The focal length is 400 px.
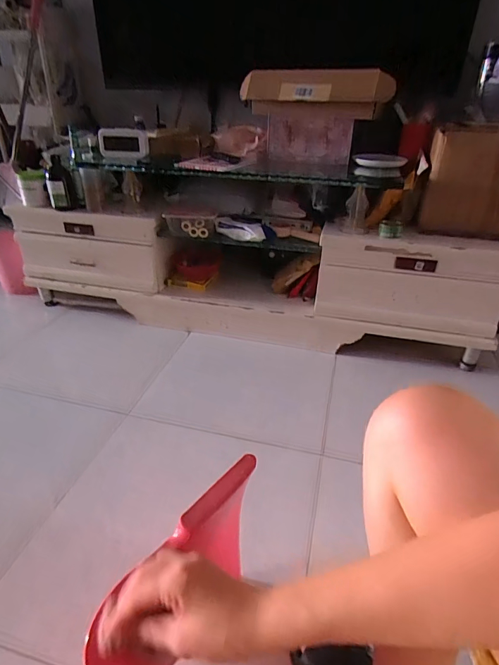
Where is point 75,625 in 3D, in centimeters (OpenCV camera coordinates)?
(-28.0, 47.3, 64.3)

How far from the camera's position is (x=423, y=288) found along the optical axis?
46.71 inches

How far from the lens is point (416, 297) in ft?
3.957

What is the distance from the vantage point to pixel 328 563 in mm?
731

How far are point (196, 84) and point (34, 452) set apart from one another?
3.881 feet

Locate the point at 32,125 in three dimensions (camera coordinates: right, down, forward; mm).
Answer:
(-867, -830, 1595)

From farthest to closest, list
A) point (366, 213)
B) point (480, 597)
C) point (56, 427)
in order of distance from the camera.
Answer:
1. point (366, 213)
2. point (56, 427)
3. point (480, 597)

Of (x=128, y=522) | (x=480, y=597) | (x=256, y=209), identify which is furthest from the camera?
(x=256, y=209)

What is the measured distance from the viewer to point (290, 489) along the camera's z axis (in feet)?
2.807

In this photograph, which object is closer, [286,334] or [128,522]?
[128,522]

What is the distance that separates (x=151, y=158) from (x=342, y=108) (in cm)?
57.4

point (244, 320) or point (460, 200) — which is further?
point (244, 320)

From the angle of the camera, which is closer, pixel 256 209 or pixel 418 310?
pixel 418 310

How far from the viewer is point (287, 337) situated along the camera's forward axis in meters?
1.369

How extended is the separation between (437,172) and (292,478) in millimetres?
903

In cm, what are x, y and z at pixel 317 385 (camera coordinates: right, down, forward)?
(22.6, 17.6, 132.3)

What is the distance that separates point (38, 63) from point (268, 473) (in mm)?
1695

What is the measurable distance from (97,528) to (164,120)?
55.73 inches

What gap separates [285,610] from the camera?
320 millimetres

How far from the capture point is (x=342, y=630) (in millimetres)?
305

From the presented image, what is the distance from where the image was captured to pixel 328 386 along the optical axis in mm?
1323

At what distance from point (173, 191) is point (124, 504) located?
102.2cm

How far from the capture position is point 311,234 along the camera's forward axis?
131.0cm
